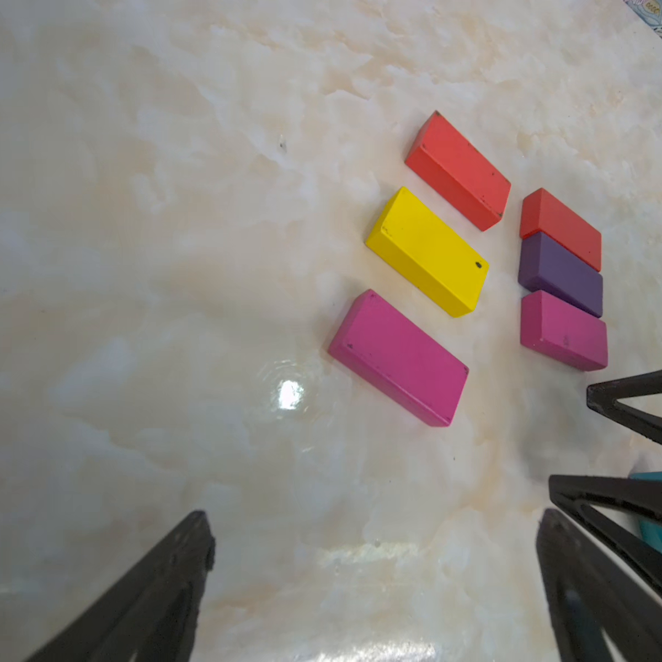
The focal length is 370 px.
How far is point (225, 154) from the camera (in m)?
0.153
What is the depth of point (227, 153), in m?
0.153
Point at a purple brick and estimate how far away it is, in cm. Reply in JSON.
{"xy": [553, 270], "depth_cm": 21.8}
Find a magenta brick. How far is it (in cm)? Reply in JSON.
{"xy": [380, 346], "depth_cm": 15.2}
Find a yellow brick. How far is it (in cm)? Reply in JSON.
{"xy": [421, 246], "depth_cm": 17.4}
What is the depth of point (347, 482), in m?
0.149
